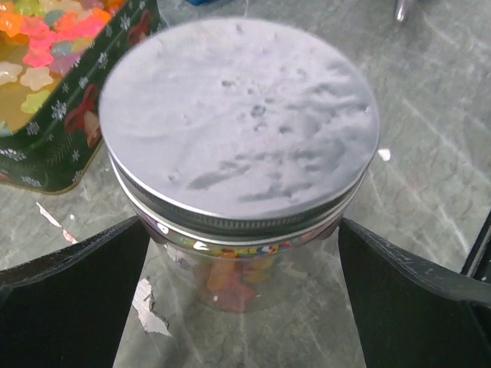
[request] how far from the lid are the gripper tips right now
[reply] roughly 6.4 centimeters
